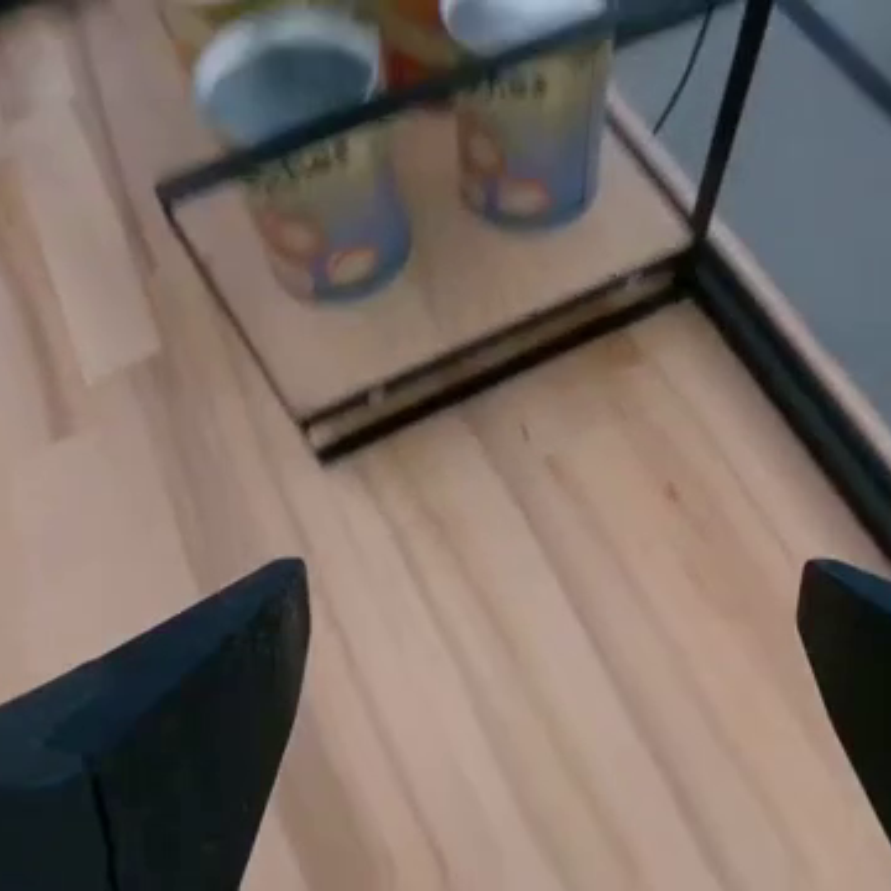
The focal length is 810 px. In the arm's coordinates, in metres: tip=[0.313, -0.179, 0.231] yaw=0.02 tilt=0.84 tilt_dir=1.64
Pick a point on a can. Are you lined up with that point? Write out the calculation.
Can: at (290, 63)
Spot straight below the gripper: (550, 775)
Error right in the picture ≈ -0.090 m
Error up in the picture ≈ 0.234 m
Picture right, in the arm's axes = (cos(yaw), sin(yaw)) = (cos(0.02), sin(0.02)) = (1.000, 0.020)
Picture up, in the arm's axes = (-sin(yaw), cos(yaw)) = (-0.020, 1.000)
Move = error right × picture right + error up × picture up = -0.090 × (1.000, 0.020) + 0.234 × (-0.020, 1.000) = (-0.095, 0.232) m
New position = tip + move = (0.313, -0.179) + (-0.095, 0.232) = (0.218, 0.053) m
Distance to move = √((-0.095)² + 0.232²) = 0.251 m
Lined up (within 0.02 m)? 0.251 ≥ 0.02, so no
